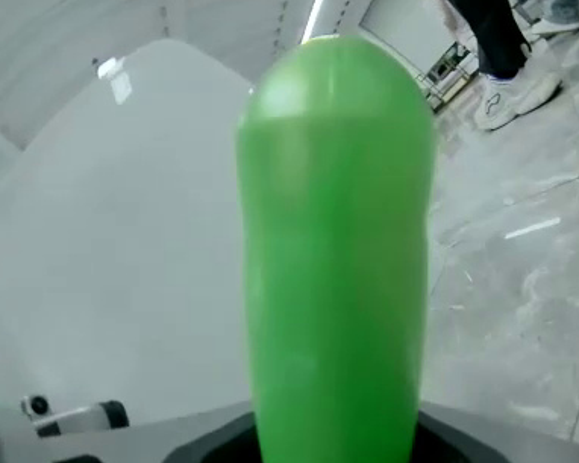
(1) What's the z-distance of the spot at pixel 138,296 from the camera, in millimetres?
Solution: It's about 213 mm away.
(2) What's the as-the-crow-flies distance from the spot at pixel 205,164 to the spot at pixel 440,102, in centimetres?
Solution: That's roughly 560.3 cm.
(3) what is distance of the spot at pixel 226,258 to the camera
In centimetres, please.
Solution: About 23.8 cm.
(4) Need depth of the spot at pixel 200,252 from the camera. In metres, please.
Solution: Approximately 0.236 m.
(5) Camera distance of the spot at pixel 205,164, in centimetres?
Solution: Roughly 27.0 cm from the viewpoint.
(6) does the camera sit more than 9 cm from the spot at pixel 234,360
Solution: yep
